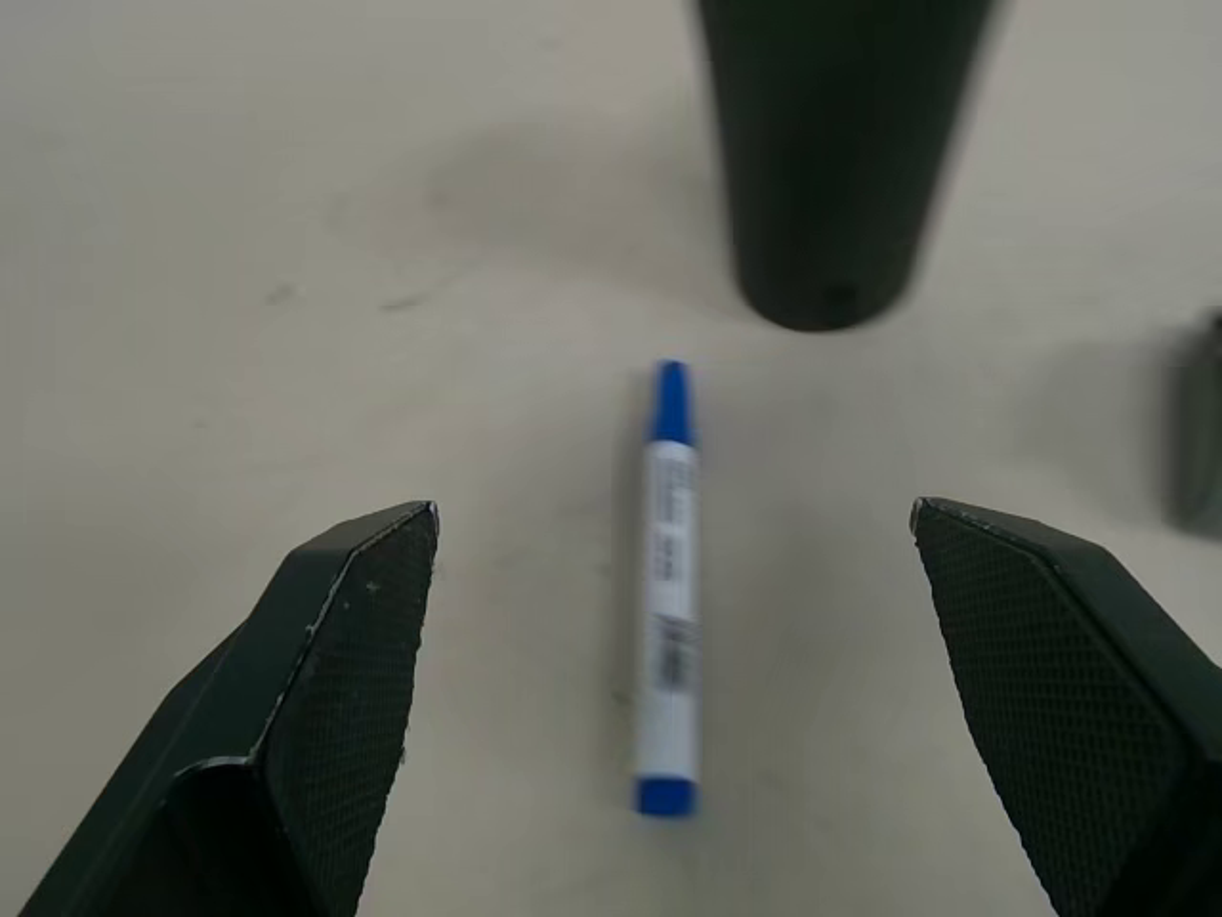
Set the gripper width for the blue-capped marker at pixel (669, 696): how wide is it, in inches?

Something like 0.5 inches.

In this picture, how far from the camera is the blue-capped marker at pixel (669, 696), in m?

0.172 metres, roughly.

